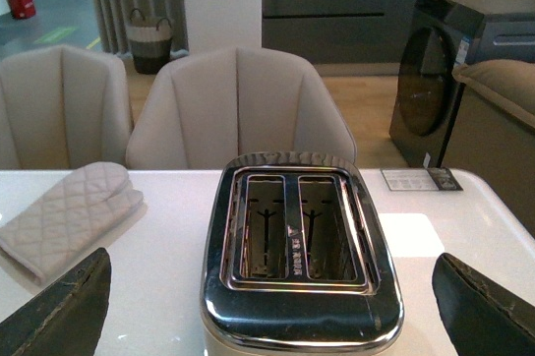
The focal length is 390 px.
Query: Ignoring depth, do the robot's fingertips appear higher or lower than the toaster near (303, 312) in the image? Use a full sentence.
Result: In the image, the robot's fingertips appear higher than the toaster near (303, 312).
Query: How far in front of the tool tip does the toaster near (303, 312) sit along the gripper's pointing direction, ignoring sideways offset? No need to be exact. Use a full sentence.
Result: The fingertips would come level with the toaster near (303, 312) after a forward move of 11 cm.
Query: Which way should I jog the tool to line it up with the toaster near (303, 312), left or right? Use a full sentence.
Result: The lateral correction needed for the toaster near (303, 312) is to the right.
